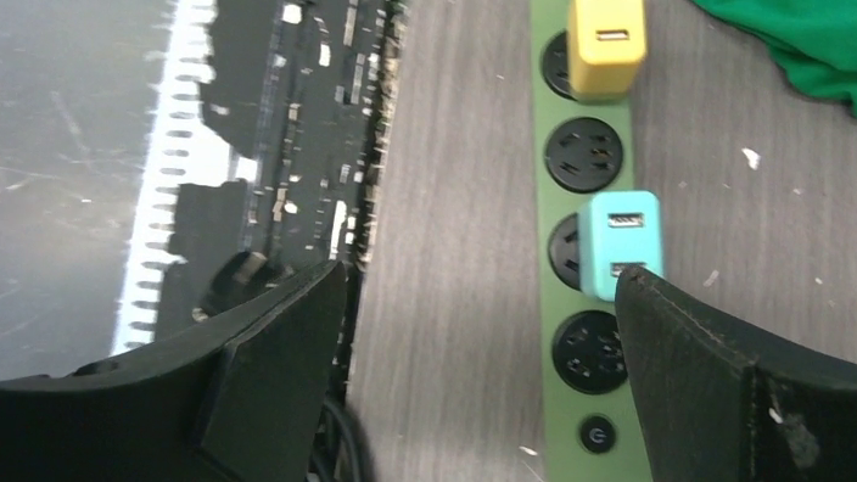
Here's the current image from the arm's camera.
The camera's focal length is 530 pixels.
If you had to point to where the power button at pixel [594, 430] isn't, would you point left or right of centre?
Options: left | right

left

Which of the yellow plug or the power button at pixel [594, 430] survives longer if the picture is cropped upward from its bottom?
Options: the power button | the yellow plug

the yellow plug

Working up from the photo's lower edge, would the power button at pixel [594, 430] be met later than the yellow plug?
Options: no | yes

no

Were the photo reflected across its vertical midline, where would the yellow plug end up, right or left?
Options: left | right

left

